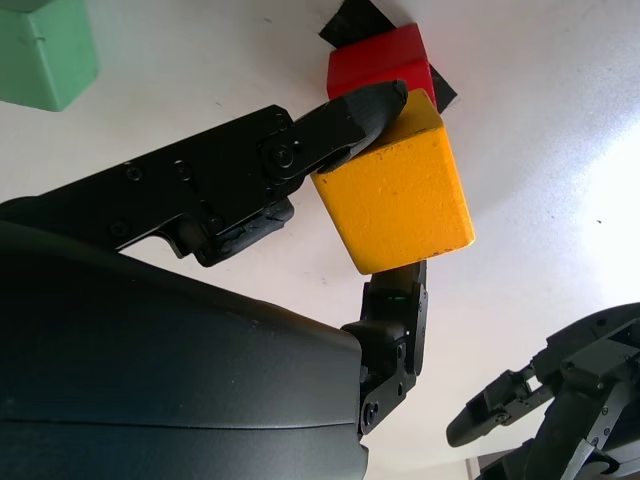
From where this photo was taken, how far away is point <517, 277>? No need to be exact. 0.36 meters.
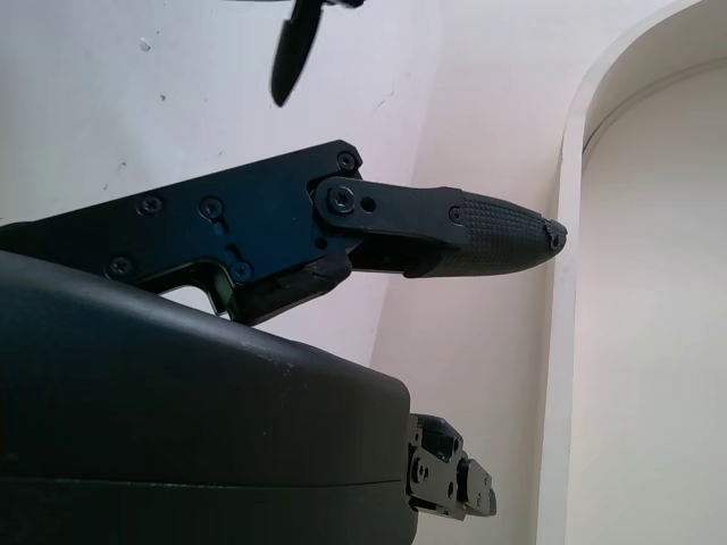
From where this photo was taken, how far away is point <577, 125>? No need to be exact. 0.65 meters.
